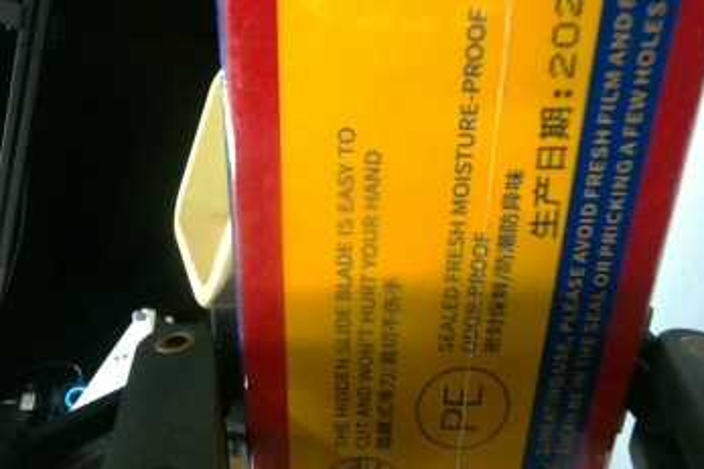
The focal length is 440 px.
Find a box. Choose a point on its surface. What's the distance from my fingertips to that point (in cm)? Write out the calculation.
Where the fingertips would meet: pixel (399, 269), depth ≈ 11.2 cm
Box: pixel (443, 222), depth ≈ 6.4 cm
Forward = object depth - fingertip depth = 6.4 - 11.2 = -4.8 cm
Right of the fingertips ≈ 0.3 cm
Down from the fingertips ≈ -1.0 cm
Distance = √(forward² + right² + down²) = √((-4.8)² + 0.3² + (-1.0)²) = 4.9 cm
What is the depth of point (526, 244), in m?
0.065
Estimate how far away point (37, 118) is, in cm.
84.6
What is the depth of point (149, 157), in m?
0.996
